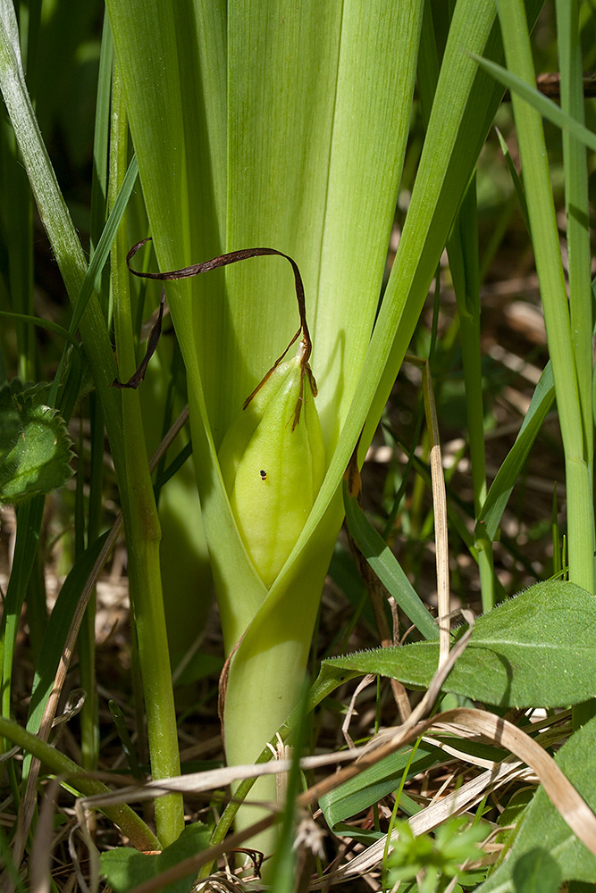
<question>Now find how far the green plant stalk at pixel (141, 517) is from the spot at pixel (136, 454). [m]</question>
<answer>~0.011m.</answer>
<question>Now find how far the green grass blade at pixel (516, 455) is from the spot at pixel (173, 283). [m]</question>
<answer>~0.071m.</answer>
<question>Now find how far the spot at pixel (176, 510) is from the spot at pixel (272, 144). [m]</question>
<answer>~0.086m.</answer>
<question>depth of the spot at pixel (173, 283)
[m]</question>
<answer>~0.186m.</answer>
